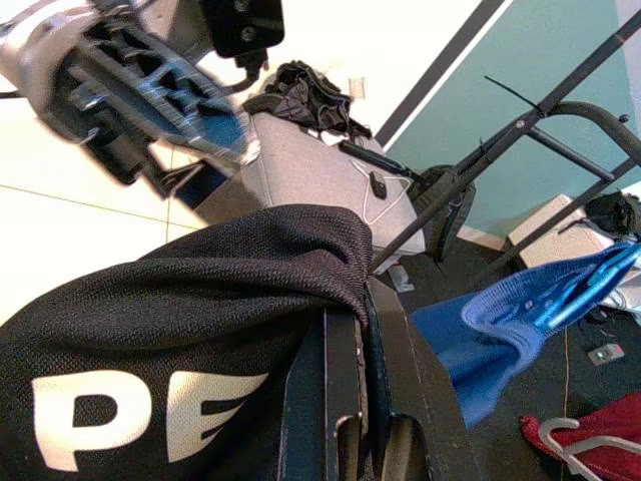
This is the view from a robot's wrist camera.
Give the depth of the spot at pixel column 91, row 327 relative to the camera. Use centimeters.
Looks like 8.7 centimeters.
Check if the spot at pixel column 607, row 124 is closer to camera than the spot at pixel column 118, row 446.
no
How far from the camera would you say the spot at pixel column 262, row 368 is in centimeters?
Approximately 9.8 centimeters.
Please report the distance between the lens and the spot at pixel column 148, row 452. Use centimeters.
I'd estimate 10.5 centimeters.
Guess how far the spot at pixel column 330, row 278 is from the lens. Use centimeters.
Estimated at 8.5 centimeters.
